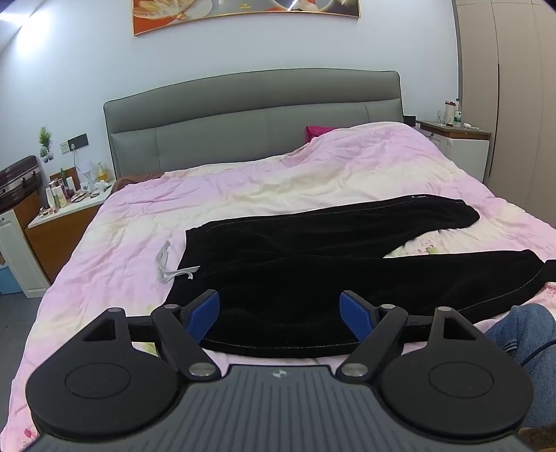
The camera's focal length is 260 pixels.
- camera to the surface at 403,80 distance pls
[A] 23.6 feet [B] 5.0 feet [C] 10.8 feet
- [B]
- depth of the surface at 277,336
[A] 0.6 feet [B] 0.3 feet [C] 1.3 feet
- [C]
- What's the camera's distance to the surface at 452,258?
[A] 2.6 feet [B] 1.7 feet [C] 4.0 feet
- [B]
- Compute the depth of the surface at 481,165 in camera coordinates.
[A] 5.2 feet [B] 1.3 feet [C] 2.5 feet [D] 10.5 feet
- [A]
- How far does the camera sit from the surface at 250,345?
[A] 1.2 feet [B] 5.6 feet [C] 2.6 feet
- [A]
- Depth estimate for the surface at 88,167, please.
[A] 4.3 feet [B] 6.1 feet
- [A]
- Guess how far the surface at 356,98 is from the lens.
[A] 2.5 feet [B] 4.6 feet [C] 8.2 feet [D] 1.4 feet
- [B]
